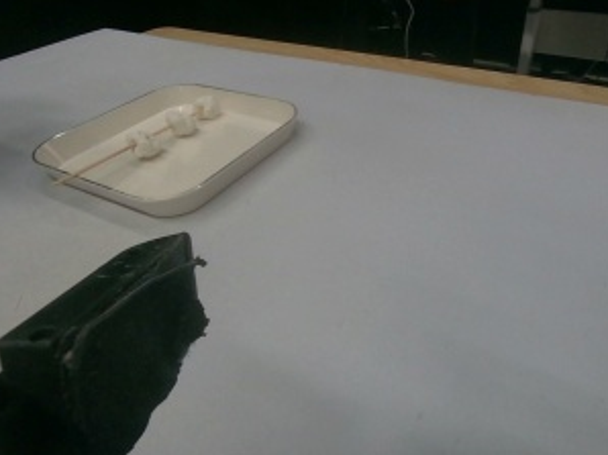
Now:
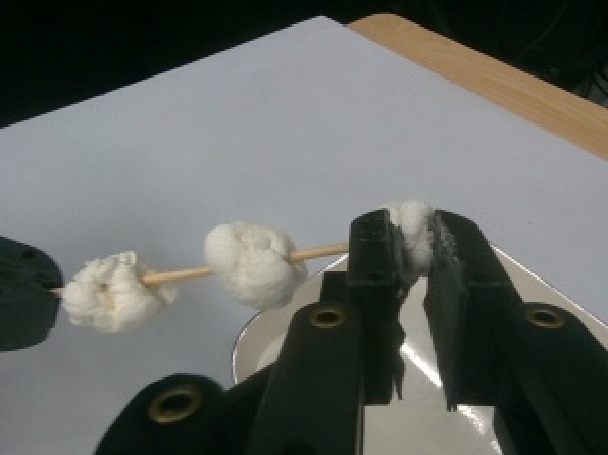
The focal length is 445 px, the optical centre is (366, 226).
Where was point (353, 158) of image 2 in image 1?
[130, 85]
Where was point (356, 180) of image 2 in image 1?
[132, 93]
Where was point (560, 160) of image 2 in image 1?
[276, 63]
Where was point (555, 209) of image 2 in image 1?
[270, 80]
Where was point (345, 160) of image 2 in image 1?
[124, 87]
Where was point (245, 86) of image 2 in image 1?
[39, 69]
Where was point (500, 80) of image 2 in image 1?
[249, 45]
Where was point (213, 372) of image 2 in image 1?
[25, 181]
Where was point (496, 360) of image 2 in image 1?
on the gripper
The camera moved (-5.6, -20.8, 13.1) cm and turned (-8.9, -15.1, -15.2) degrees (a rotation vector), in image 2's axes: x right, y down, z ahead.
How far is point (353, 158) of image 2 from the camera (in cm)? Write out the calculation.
Match in image 1: (130, 85)
Lens distortion: small
Without the rotation = (130, 85) rotated by (8.9, 15.1, 15.2) degrees = (304, -21)
Parallax in y = -21 - 158 = -179 px
Pixels from centre = -21 - 226 = -247 px
Depth = (focal length * move down - pixels from centre * move ahead) / parallax = (445 * (-20.8) - (-247) * 13.1) / (-179) = (-9256 - (-3235.7)) / (-179) = -6020.3 / (-179) = 33.6 cm
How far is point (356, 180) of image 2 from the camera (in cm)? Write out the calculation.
Match in image 1: (132, 93)
Lens distortion: small
Without the rotation = (132, 93) rotated by (8.9, 15.1, 15.2) degrees = (304, -12)
Parallax in y = -12 - 180 = -192 px
Pixels from centre = -12 - 226 = -238 px
Depth = (focal length * move down - pixels from centre * move ahead) / parallax = (445 * (-20.8) - (-238) * 13.1) / (-192) = (-9256 - (-3117.8)) / (-192) = -6138.2 / (-192) = 32.0 cm
